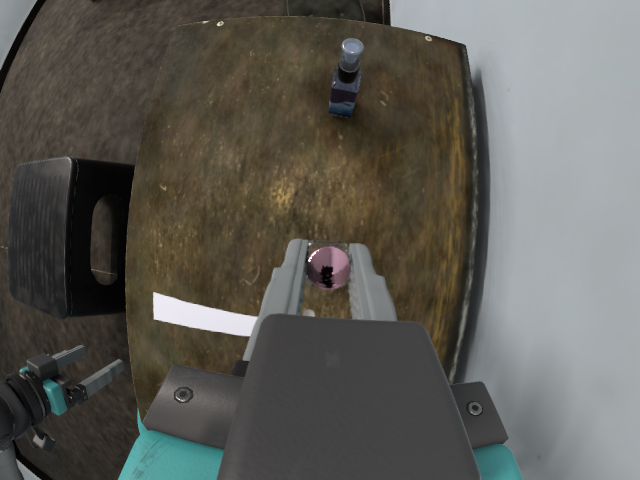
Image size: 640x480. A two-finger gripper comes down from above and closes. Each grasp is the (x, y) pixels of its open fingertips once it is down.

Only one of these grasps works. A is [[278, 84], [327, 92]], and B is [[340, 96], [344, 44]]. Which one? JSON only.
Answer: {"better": "B", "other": "misses"}

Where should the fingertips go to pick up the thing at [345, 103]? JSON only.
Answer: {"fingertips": [[324, 66], [372, 74]]}

